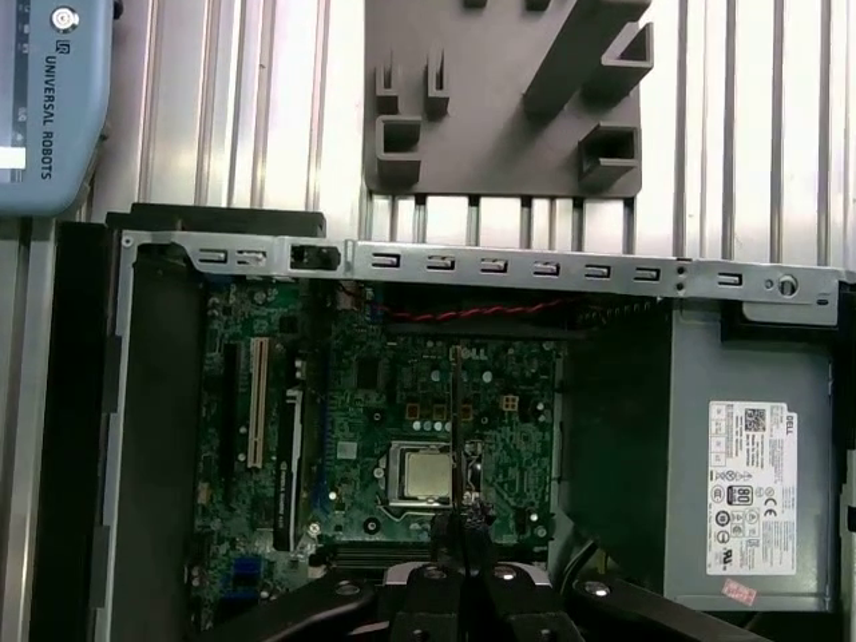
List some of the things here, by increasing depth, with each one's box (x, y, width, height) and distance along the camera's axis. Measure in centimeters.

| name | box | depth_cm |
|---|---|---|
| gray power supply | [563, 304, 273, 307] | 23.7 |
| green motherboard | [189, 282, 371, 347] | 34.4 |

